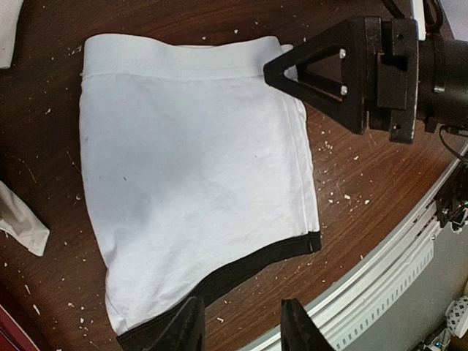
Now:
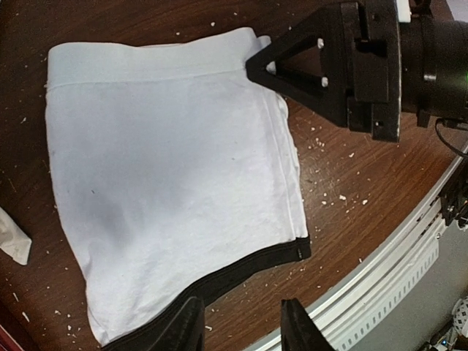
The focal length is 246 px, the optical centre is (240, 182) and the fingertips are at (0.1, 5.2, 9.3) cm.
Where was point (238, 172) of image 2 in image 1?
[259, 169]
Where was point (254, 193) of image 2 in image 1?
[272, 189]
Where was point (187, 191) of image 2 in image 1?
[213, 184]
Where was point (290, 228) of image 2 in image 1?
[303, 222]
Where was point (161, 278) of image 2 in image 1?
[183, 266]
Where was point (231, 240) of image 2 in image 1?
[249, 233]
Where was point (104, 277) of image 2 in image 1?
[128, 264]
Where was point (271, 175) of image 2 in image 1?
[289, 173]
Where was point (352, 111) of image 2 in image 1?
[371, 115]
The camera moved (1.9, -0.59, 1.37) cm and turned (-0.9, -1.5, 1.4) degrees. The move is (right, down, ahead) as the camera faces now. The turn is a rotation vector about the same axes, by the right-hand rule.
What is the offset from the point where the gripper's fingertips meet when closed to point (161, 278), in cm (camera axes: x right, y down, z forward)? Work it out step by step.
Same point in image 1: (183, 266)
Lens distortion: too large to triangulate
Estimated depth ≈ 16.4 cm
Right of the camera ≈ -5.8 cm
Down from the camera ≈ 7.0 cm
Offset = (right, down, depth) - fingertips = (-5.8, 7.0, 16.4) - (0.1, 5.2, 9.3) = (-5.9, 1.8, 7.1) cm
If I closed now, would that point be between the fingertips? no
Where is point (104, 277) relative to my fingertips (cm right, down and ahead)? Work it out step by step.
Same point in image 1: (128, 264)
Lens distortion: too large to triangulate
Estimated depth ≈ 14.4 cm
Right of the camera ≈ -9.4 cm
Down from the camera ≈ 6.6 cm
Offset = (right, down, depth) - fingertips = (-9.4, 6.6, 14.4) - (0.1, 5.2, 9.3) = (-9.5, 1.4, 5.1) cm
If I closed now, would that point be between the fingertips? no
